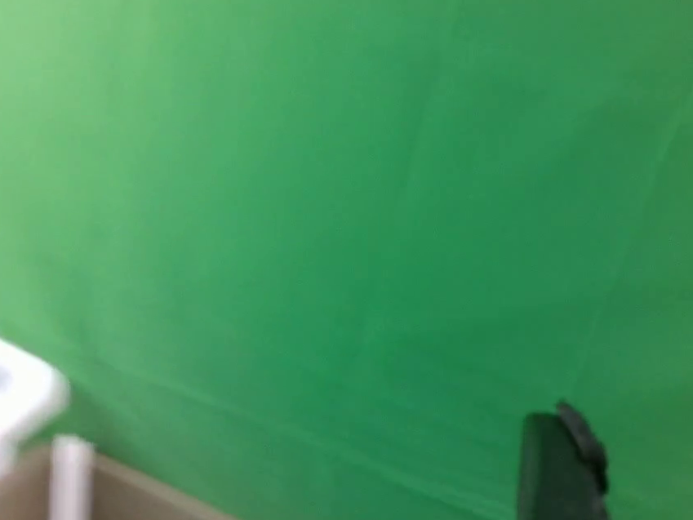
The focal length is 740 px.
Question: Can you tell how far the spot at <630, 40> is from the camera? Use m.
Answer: 0.37 metres

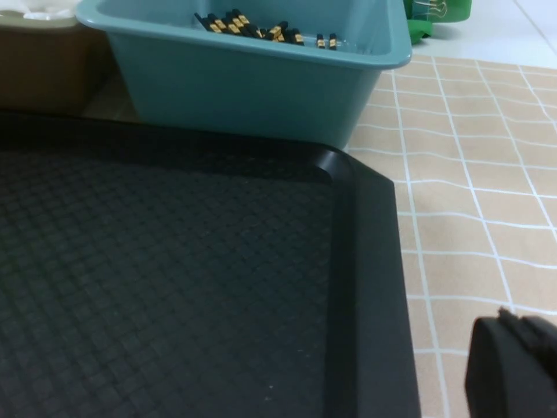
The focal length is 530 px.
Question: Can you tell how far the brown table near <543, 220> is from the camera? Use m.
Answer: 0.37 metres

